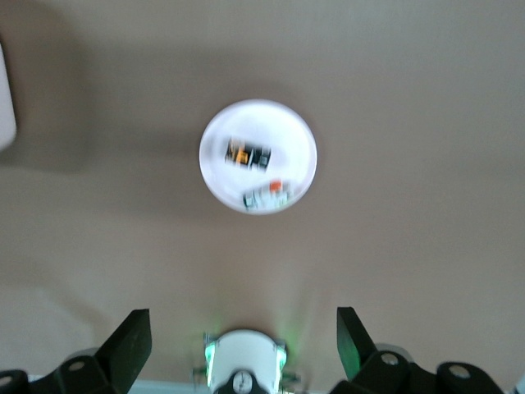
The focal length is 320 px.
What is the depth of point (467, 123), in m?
0.479
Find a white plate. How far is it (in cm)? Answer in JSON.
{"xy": [257, 122], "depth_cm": 48.4}
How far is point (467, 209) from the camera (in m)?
0.549
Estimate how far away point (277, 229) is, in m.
0.579
